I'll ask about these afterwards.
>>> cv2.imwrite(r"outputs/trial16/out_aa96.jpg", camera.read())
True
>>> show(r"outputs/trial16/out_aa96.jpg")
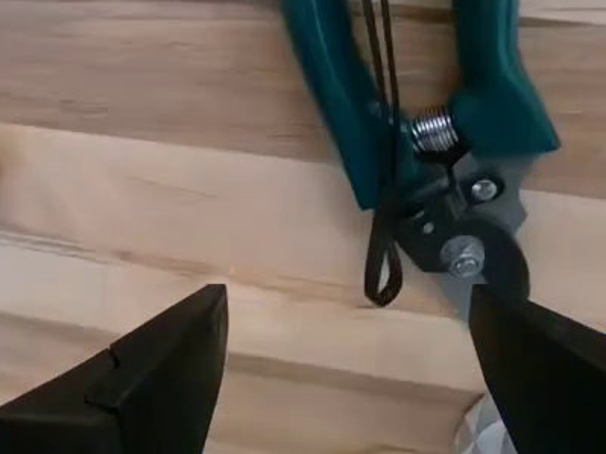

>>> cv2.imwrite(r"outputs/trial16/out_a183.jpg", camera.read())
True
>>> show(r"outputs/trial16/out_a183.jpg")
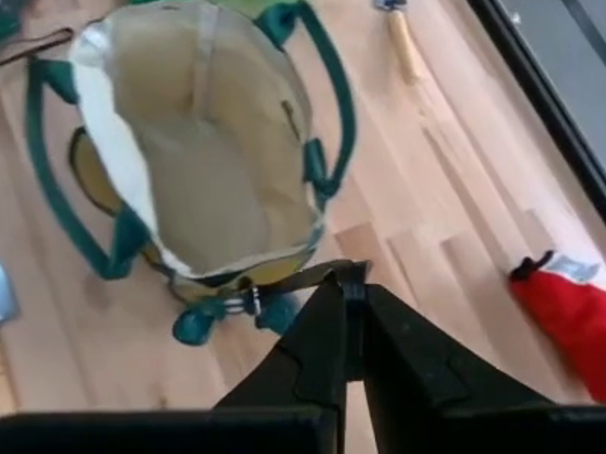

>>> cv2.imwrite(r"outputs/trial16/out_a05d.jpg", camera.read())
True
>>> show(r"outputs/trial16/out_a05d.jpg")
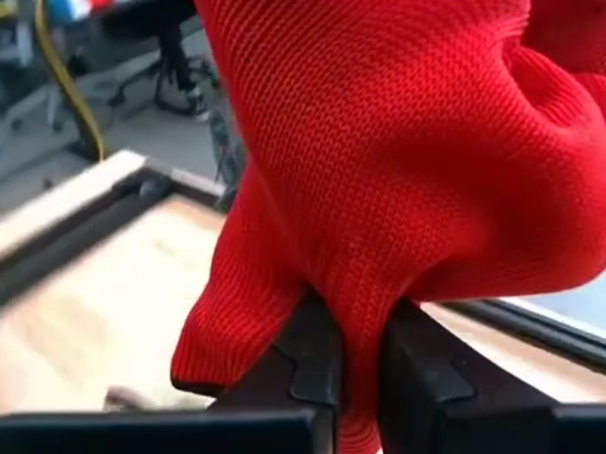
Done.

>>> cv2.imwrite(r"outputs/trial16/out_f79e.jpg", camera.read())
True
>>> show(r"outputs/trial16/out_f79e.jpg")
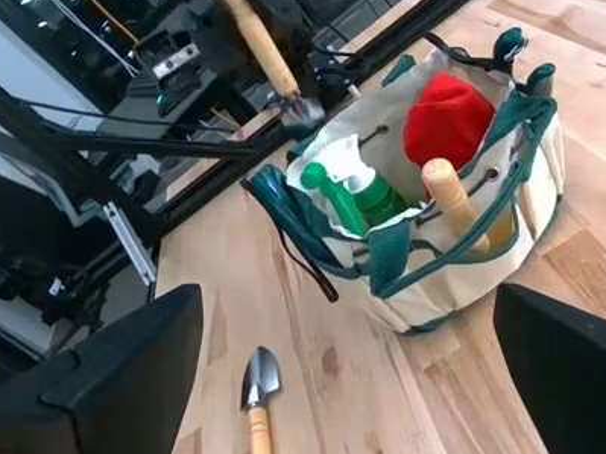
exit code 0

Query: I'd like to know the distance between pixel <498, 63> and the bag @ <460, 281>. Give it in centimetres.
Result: Approximately 14.5 cm.
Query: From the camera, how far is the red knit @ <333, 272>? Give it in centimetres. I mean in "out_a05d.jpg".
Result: Approximately 9.0 cm.
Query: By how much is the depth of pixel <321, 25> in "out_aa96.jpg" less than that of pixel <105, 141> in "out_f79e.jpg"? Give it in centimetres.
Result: 66.6 cm.
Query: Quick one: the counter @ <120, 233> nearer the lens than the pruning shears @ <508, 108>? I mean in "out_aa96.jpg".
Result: No.
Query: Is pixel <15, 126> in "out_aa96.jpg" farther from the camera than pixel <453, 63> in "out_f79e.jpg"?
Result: No.
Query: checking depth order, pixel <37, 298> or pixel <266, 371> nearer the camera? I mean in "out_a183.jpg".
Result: Pixel <266, 371>.
